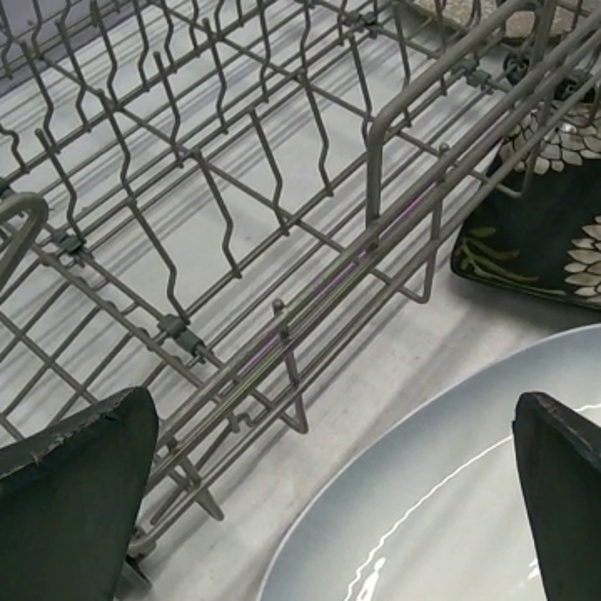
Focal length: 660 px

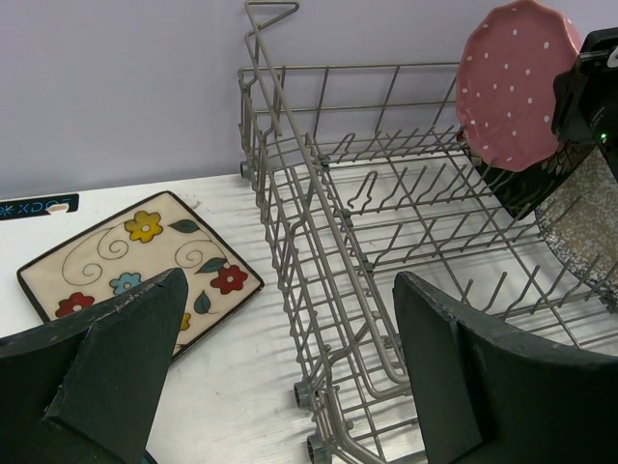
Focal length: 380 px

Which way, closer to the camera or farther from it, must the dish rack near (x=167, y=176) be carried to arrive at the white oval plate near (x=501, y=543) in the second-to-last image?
Closer
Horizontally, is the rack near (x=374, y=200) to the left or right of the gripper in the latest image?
Right
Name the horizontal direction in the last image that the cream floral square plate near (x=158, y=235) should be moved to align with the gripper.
Right
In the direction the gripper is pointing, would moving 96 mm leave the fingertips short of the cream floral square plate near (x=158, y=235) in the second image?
Yes
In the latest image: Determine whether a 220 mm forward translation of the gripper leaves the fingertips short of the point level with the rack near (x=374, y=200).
Yes
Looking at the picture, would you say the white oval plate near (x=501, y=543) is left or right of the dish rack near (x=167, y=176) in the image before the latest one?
Right
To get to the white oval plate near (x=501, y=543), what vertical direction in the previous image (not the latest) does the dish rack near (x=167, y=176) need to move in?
Down
